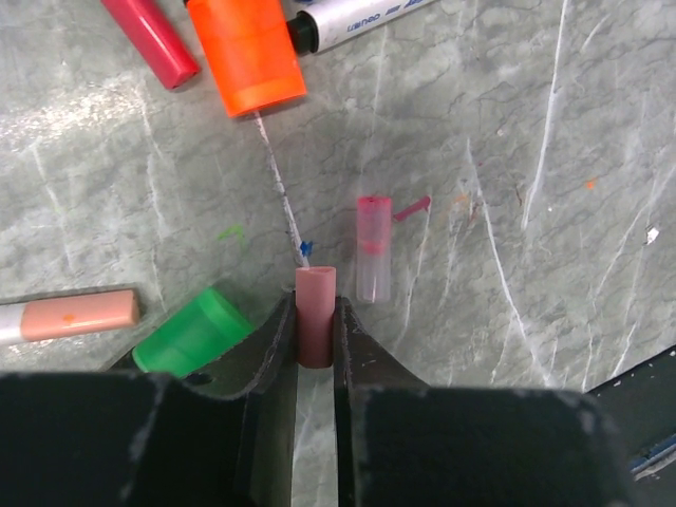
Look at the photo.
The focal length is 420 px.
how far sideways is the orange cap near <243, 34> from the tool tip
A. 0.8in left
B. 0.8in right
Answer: A
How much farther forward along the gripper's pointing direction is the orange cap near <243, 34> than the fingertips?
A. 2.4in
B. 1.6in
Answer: B
